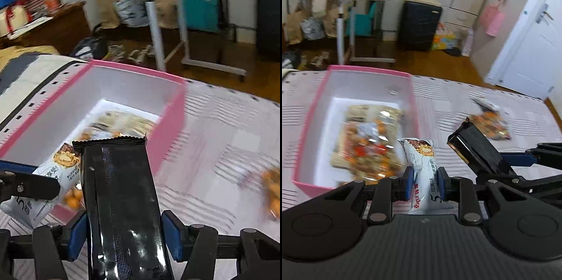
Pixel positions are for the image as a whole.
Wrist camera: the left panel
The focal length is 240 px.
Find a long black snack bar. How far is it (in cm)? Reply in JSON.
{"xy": [123, 196], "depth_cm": 14.0}
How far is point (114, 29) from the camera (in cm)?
168.2
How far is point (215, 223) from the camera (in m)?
0.313
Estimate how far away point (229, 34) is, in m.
1.399
